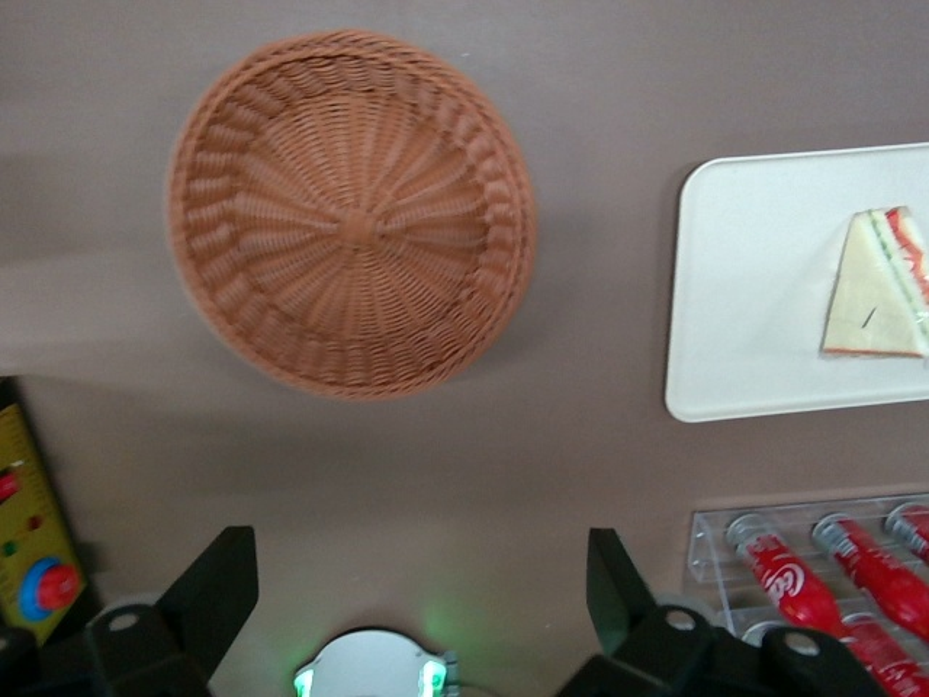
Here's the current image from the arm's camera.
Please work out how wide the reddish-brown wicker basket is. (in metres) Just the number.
0.29
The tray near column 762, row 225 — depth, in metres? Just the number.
0.52
